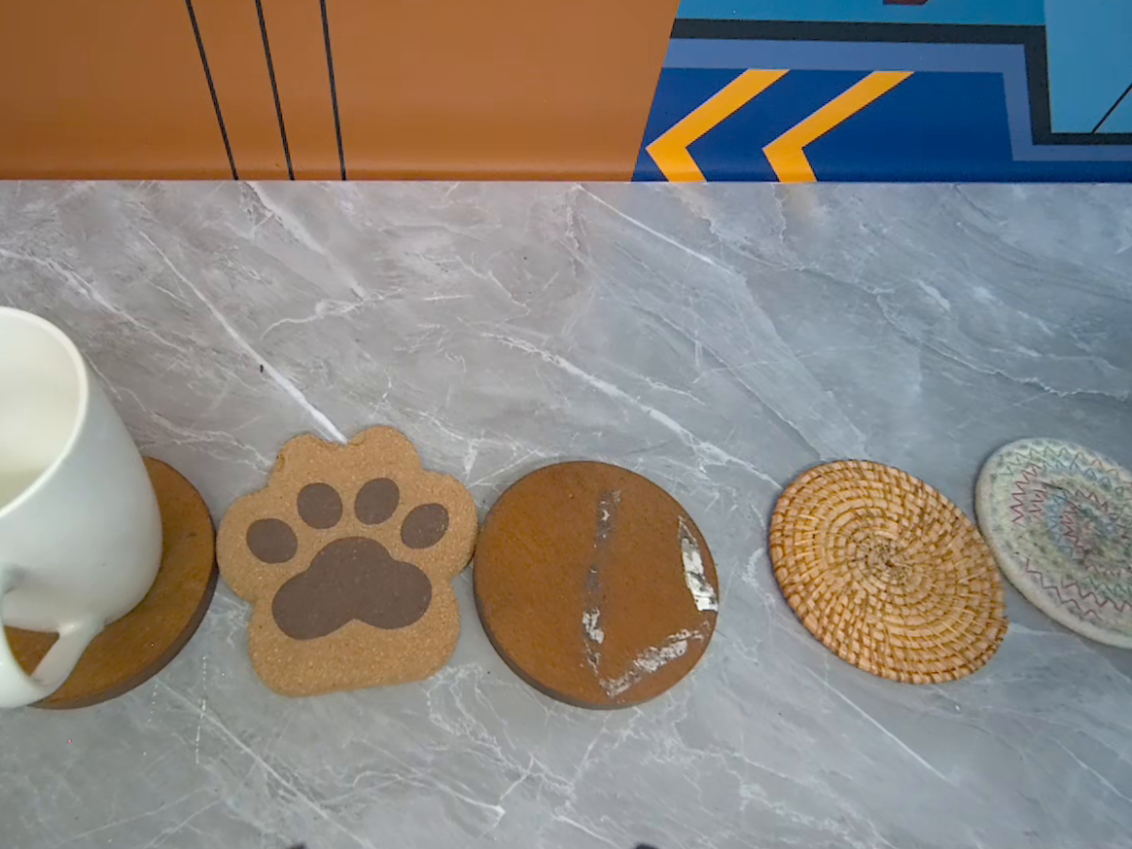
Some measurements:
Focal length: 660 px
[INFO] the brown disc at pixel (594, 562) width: 4.3 inches
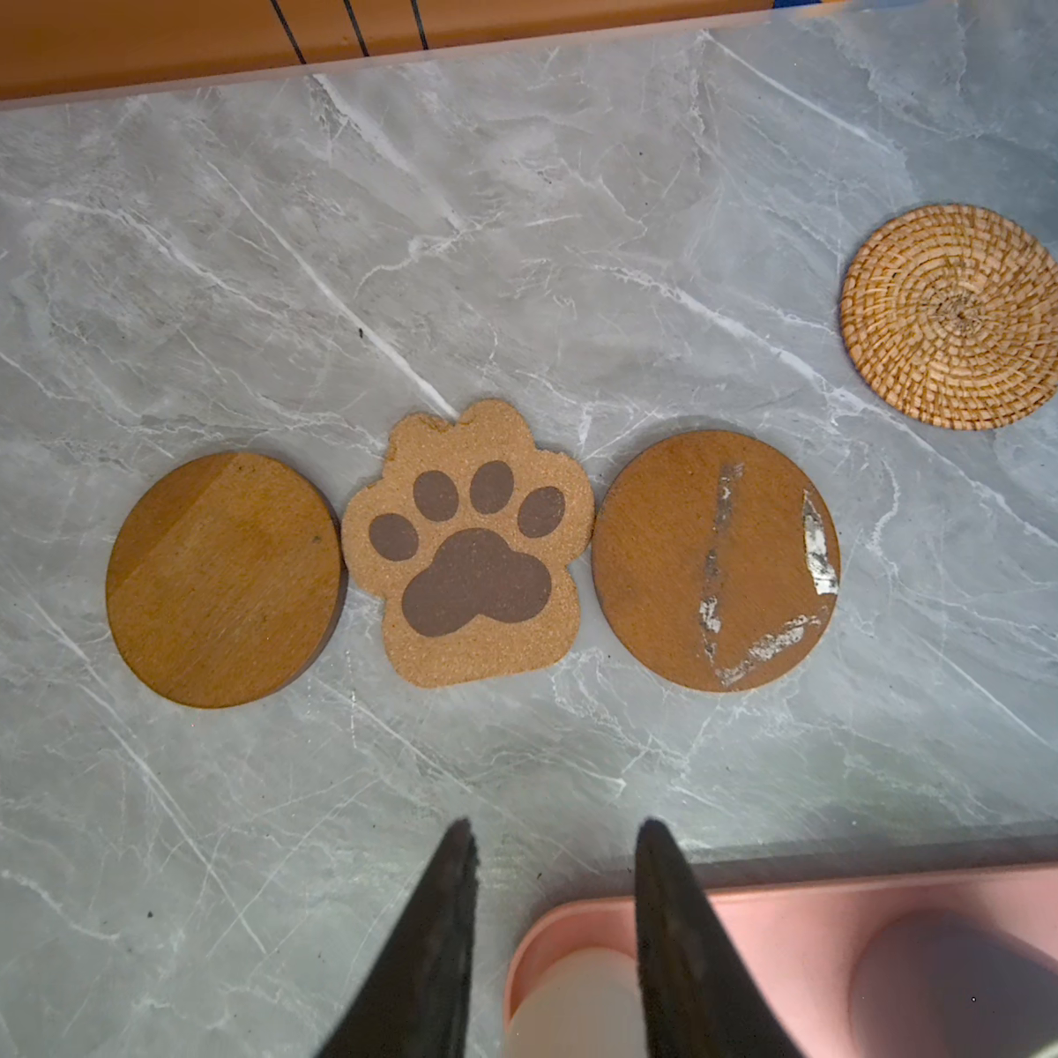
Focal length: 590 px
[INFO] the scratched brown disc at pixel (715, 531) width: 4.3 inches
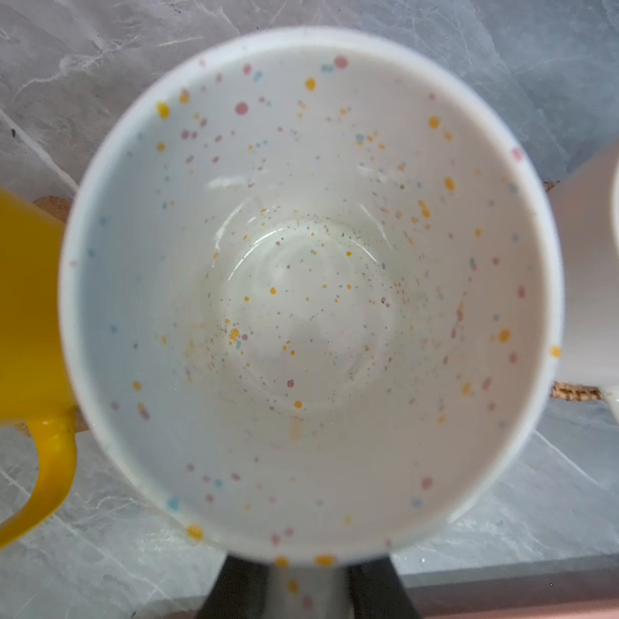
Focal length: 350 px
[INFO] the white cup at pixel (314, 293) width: 3.5 inches
